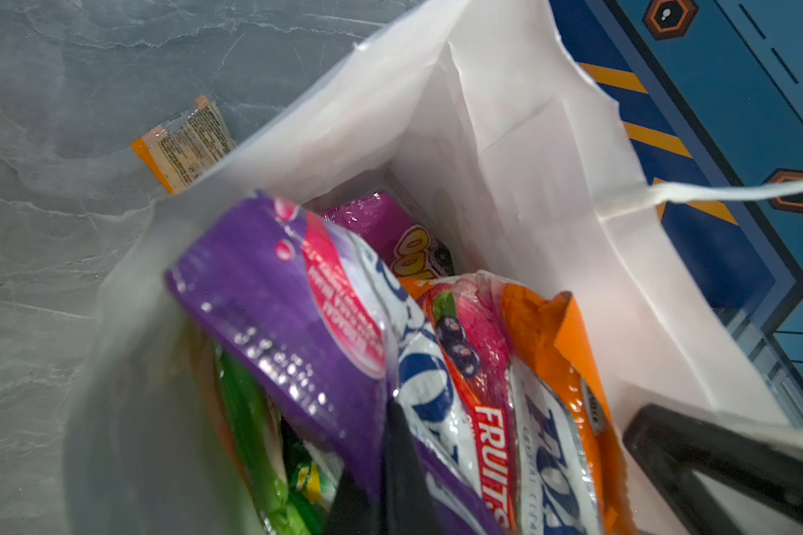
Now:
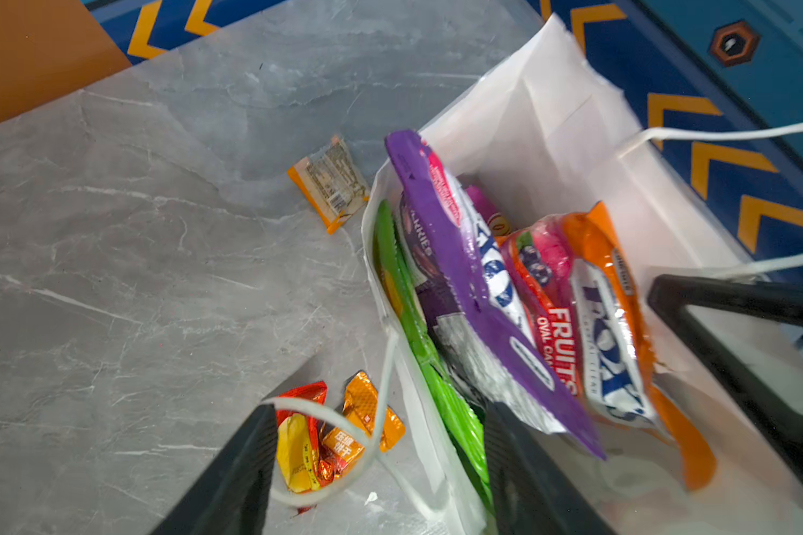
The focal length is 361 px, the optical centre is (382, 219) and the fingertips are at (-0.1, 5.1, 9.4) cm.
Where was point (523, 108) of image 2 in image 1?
[449, 94]
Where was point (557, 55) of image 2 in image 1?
[508, 18]
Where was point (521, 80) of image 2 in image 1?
[447, 49]
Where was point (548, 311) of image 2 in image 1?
[474, 408]
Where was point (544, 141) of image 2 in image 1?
[477, 155]
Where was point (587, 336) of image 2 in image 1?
[528, 456]
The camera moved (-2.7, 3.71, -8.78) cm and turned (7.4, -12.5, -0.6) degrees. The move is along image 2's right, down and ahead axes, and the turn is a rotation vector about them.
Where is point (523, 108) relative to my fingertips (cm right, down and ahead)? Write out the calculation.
In image 1: (449, 94)
Lens distortion: small
Without the rotation = (449, 94) rotated by (-7.4, 12.5, 0.6) degrees = (532, 139)
Shift in y = 139 − 108 = 31 px
Pixels from centre = 139 − 219 = -80 px
Depth = (focal length × move down − pixels from centre × move ahead) ÷ shift = (361 × 3.71 − (-80) × (-8.78)) ÷ 31 = (1339.31 − 702.4) ÷ 31 = 636.91 ÷ 31 = 20.5 cm
Right of the camera ≈ 8.1 cm
Down from the camera ≈ -6.0 cm
From the fingertips = (right, down, depth) − fingertips = (8.1, -6.0, 20.5) − (-0.1, 5.1, 9.4) = (8.2, -11.1, 11.1) cm
Between the fingers? no
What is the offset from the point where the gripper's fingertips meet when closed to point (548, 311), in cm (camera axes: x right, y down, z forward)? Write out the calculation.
In image 1: (474, 408)
Lens distortion: small
Without the rotation = (474, 408) rotated by (-7.4, 12.5, 0.6) degrees = (574, 495)
Shift in y = 495 − 311 = 184 px
Pixels from centre = 495 − 219 = 276 px
Depth = (focal length × move down − pixels from centre × move ahead) ÷ shift = (361 × 3.71 − 276 × (-8.78)) ÷ 184 = (1339.31 − (-2423.28)) ÷ 184 = 3762.59 ÷ 184 = 20.4 cm
Right of the camera ≈ 9.4 cm
Down from the camera ≈ 4.9 cm
From the fingertips = (right, down, depth) − fingertips = (9.4, 4.9, 20.4) − (-0.1, 5.1, 9.4) = (9.5, -0.2, 11.0) cm
Between the fingers? no
